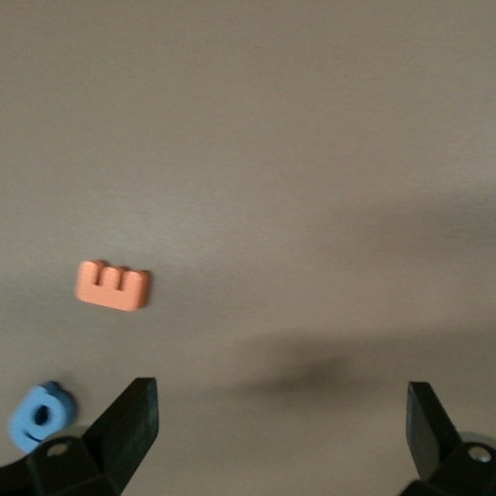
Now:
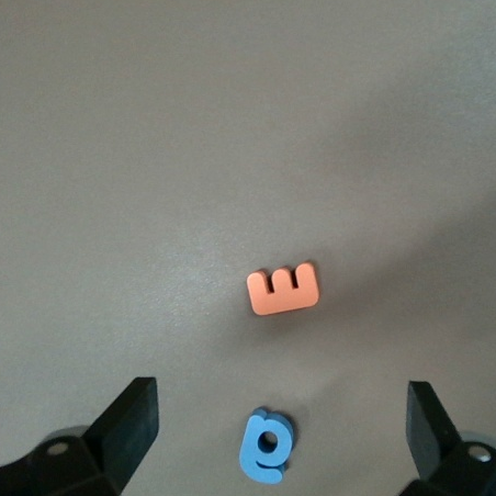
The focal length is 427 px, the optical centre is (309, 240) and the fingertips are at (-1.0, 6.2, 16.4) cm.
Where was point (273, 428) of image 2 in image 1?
[51, 404]
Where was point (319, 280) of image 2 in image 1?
[147, 293]
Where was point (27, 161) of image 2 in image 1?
out of view
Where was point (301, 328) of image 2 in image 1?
[104, 324]
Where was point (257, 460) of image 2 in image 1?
[25, 428]
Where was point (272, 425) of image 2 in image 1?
[51, 401]
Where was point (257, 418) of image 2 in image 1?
[40, 389]
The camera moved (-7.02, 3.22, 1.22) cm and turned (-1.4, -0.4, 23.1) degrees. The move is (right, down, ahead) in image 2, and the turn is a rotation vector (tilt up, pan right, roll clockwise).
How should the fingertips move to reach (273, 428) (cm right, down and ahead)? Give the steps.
Same point in image 1: (51, 404)
Lens distortion: small
With the camera's turn undone = (51, 404) rotated by (1.4, 0.4, -23.1) degrees = (139, 478)
Shift in x = 139 − 273 = -134 px
Pixels from centre = 139 − 309 = -170 px
Depth = (focal length × move right − pixels from centre × move ahead) / shift = (427 × (-7.02) − (-170) × 1.22) / (-134) = (-2997.54 − (-207.4)) / (-134) = -2790.14 / (-134) = 20.8 cm
Right of the camera = (x − centre x) × depth / focal length = (273 − 309) × 20.8 / 427 = -1.8 cm
Down from the camera = (y − centre y) × depth / focal length = (428 − 240) × 20.8 / 427 = 9.2 cm
From the fingertips = (right, down, depth) − fingertips = (-1.8, 9.2, 20.8) − (-1.0, 6.2, 16.4) = (-0.8, 3.0, 4.4) cm
Between the fingers? no
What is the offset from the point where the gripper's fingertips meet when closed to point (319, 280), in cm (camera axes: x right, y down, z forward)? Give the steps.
Same point in image 1: (147, 293)
Lens distortion: small
With the camera's turn undone = (147, 293) rotated by (1.4, 0.4, -23.1) degrees = (182, 341)
Shift in x = 182 − 319 = -137 px
Pixels from centre = 182 − 309 = -127 px
Depth = (focal length × move right − pixels from centre × move ahead) / shift = (427 × (-7.02) − (-127) × 1.22) / (-137) = (-2997.54 − (-154.94)) / (-137) = -2842.6 / (-137) = 20.7 cm
Right of the camera = (x − centre x) × depth / focal length = (319 − 309) × 20.7 / 427 = 0.5 cm
Down from the camera = (y − centre y) × depth / focal length = (280 − 240) × 20.7 / 427 = 1.9 cm
From the fingertips = (right, down, depth) − fingertips = (0.5, 1.9, 20.7) − (-1.0, 6.2, 16.4) = (1.5, -4.3, 4.3) cm
Between the fingers? no
